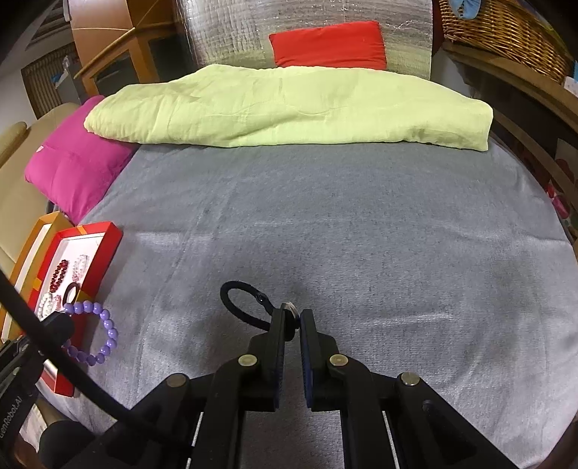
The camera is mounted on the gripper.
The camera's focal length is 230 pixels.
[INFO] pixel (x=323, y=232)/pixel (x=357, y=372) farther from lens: Pixel (x=323, y=232).
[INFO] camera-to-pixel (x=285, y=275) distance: 21.3 cm.
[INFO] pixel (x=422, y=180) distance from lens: 28.0 cm.
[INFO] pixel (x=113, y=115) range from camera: 34.4 cm.
